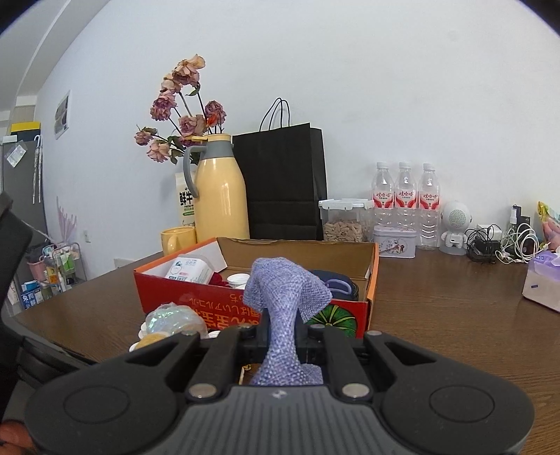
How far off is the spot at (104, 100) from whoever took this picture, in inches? It's roughly 41.9 in from the lens.
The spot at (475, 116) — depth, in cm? The spot at (475, 116) sits about 48.5 cm away.
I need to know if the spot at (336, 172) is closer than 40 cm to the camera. nope
